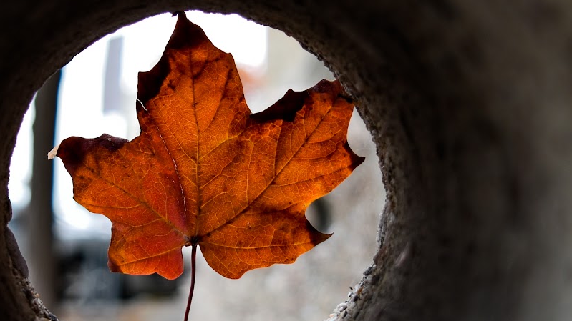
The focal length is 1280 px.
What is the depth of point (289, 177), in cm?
31.3
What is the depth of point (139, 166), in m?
0.31
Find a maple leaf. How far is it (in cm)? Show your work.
Location: (210, 167)
Endpoints: (80, 201), (344, 133)
Apparent span = √((344 - 80)² + (201 - 133)²) = 273 px
Physical span ≈ 6.7 cm
Depth = focal length · physical span / apparent span = 1280 · 6.7 / 273 = 31.4 cm
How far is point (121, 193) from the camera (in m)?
0.31
